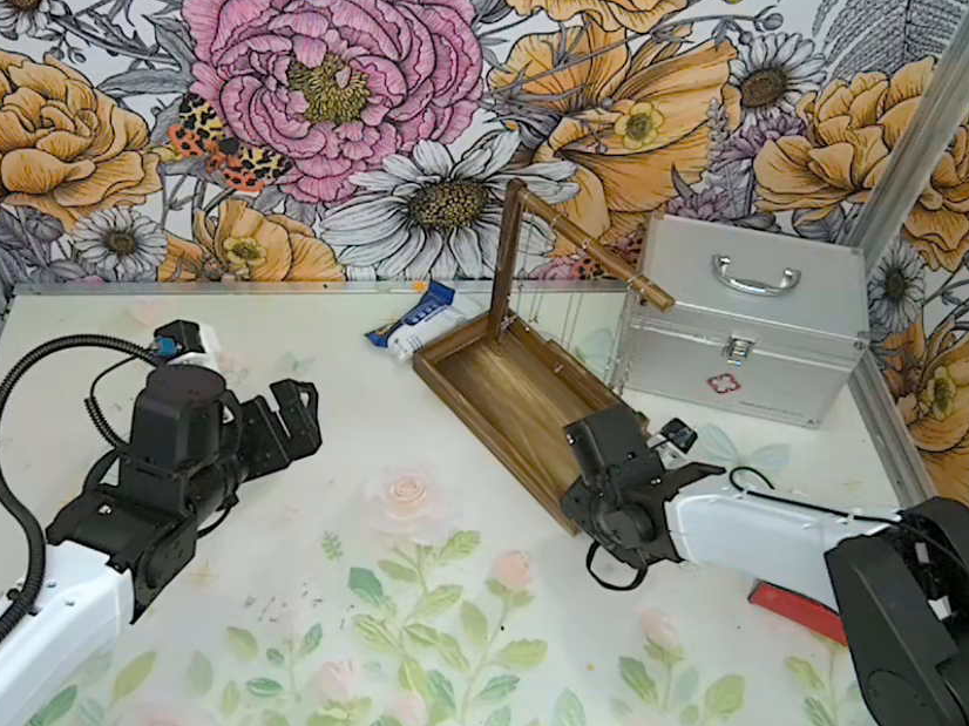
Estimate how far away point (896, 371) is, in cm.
117.6
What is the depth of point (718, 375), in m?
1.068
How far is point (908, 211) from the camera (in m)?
1.142
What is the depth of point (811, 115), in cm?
107.4
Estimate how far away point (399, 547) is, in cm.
98.8
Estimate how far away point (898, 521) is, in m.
0.538
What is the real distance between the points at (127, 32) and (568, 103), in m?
0.513
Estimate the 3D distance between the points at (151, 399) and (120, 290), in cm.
72.5
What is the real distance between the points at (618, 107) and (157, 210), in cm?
60.1
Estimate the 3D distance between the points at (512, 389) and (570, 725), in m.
0.416
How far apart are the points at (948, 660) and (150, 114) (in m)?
0.948
